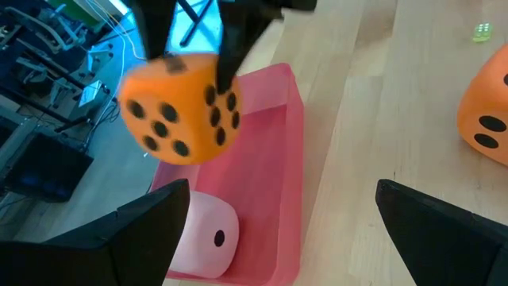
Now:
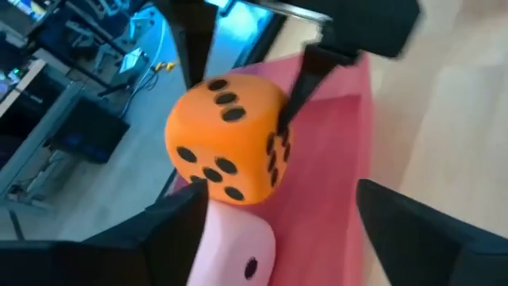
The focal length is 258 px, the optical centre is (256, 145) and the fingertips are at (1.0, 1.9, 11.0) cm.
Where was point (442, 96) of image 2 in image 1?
[347, 101]
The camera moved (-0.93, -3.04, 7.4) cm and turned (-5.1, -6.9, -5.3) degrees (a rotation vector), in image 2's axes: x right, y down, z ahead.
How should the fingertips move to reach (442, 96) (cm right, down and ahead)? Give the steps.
Same point in image 1: (347, 101)
Lens distortion: small
Corrected for the turn = (347, 101) rotated by (5.1, 6.9, 5.3) degrees = (391, 85)
Disparity in x = 391 - 442 = -51 px
Pixels from centre = 391 - 256 = 135 px
Depth = (focal length * move right - pixels from centre * move ahead) / disparity = (258 * (-0.93) - 135 * 7.4) / (-51) = (-239.94 - 999) / (-51) = -1238.94 / (-51) = 24.3 cm
Right of the camera: about 17.8 cm
Down from the camera: about -4.6 cm
Offset = (right, down, depth) - fingertips = (17.8, -4.6, 24.3) - (1.0, 1.9, 11.0) = (16.8, -6.5, 13.3) cm
Between the fingers? no
